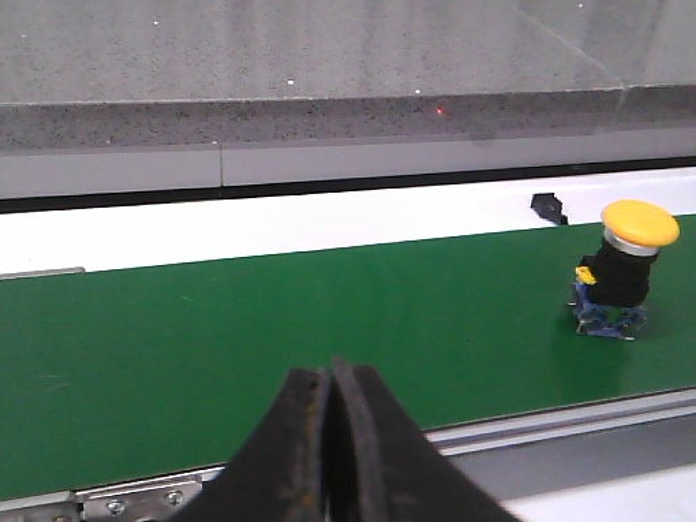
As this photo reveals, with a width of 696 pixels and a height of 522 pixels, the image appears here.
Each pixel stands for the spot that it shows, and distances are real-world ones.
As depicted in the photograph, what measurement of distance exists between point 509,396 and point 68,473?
21.4 cm

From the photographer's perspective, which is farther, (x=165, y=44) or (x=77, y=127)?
(x=165, y=44)

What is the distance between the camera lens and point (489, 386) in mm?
356

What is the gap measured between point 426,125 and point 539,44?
8.50 inches

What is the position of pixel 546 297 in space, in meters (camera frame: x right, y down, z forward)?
(0.122, 0.022, 0.421)

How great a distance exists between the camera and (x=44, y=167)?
0.552 meters

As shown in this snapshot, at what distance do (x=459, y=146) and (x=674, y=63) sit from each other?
27.0 cm

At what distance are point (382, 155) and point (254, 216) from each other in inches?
5.26

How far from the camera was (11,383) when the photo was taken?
32.8cm

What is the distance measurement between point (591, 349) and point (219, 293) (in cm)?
21.6

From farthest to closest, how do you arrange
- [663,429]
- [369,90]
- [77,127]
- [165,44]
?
1. [165,44]
2. [369,90]
3. [77,127]
4. [663,429]

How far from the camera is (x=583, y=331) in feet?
1.298

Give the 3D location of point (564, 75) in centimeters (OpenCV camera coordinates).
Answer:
(20.9, -17.9, 66.3)

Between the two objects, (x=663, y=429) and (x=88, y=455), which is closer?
(x=88, y=455)

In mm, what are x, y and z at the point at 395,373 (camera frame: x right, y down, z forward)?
(25, 60, 358)

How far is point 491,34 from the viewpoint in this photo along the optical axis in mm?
747

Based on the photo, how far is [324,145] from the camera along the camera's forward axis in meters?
0.596

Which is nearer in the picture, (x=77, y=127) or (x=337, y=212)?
(x=77, y=127)

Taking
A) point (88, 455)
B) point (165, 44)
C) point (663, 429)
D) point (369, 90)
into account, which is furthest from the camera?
point (165, 44)

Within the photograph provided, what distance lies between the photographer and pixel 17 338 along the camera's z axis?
35.3 cm

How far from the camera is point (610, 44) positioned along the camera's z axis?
754 mm

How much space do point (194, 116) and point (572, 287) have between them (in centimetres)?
32.7

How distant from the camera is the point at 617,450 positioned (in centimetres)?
41.4
